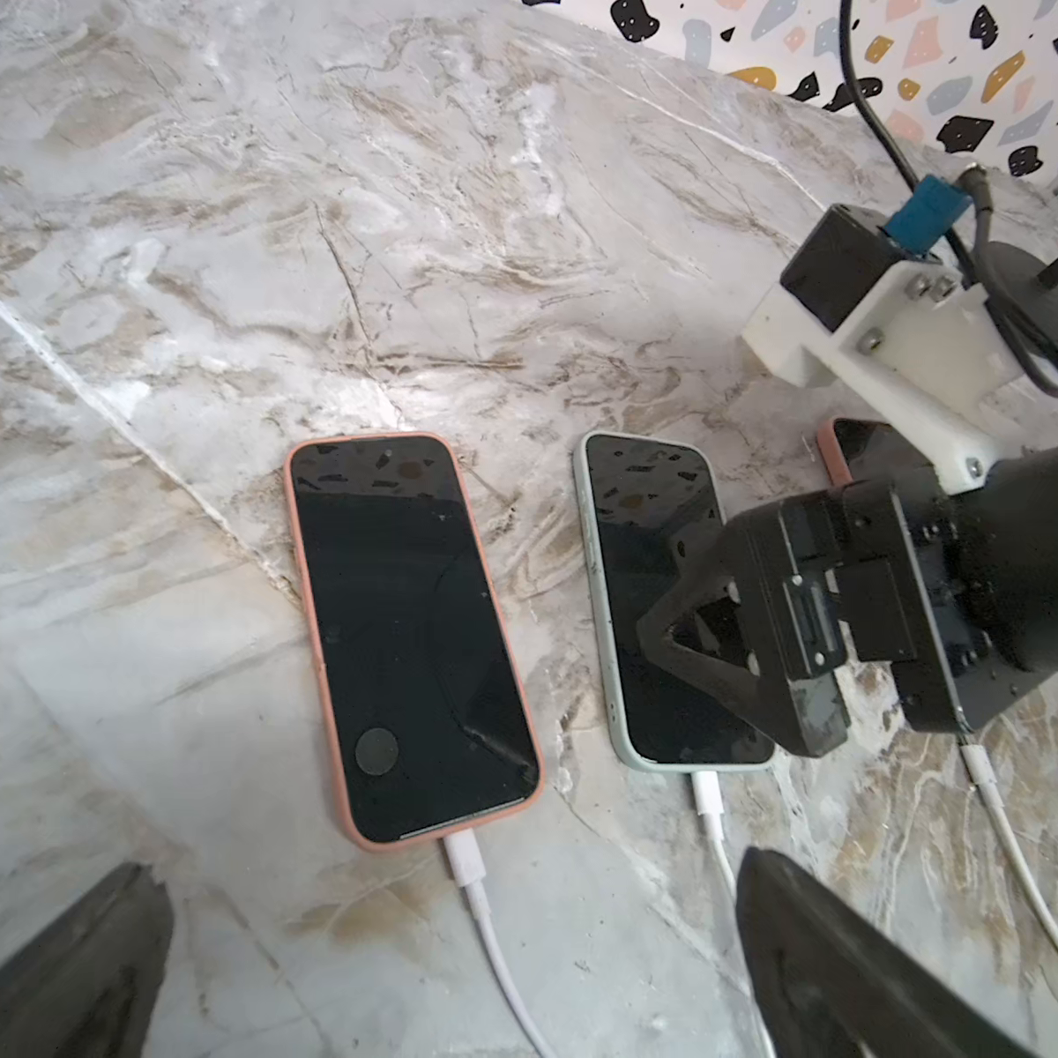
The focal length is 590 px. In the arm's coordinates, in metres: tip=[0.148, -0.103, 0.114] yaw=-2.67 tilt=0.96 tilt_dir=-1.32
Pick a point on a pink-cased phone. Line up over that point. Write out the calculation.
Pink-cased phone: pixel (335, 751)
Spot straight below the gripper: (353, 869)
Gap right in the image ~ -0.010 m
Gap up in the image ~ 0.032 m
Image right, in the arm's axes = (cos(yaw), sin(yaw)) = (cos(-2.67), sin(-2.67)) = (-0.891, -0.454)
Image up, in the arm's axes = (-sin(yaw), cos(yaw)) = (0.454, -0.891)
Move = gap right * image right + gap up * image up = -0.010 * (-0.891, -0.454) + 0.032 * (0.454, -0.891) = (0.023, -0.024) m
Goal = tip + move = (0.148, -0.103) + (0.023, -0.024) = (0.171, -0.127) m
Distance to move = sqrt(0.023**2 + (-0.024)**2) = 0.033 m
Lined up before the move (within 0.02 m)? 0.033 >= 0.02, so no
